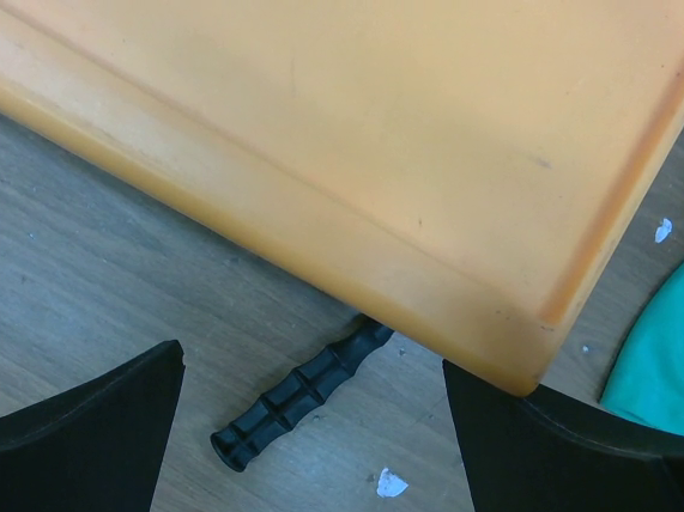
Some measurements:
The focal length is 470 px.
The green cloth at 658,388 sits 21 cm from the gripper's fingertips.
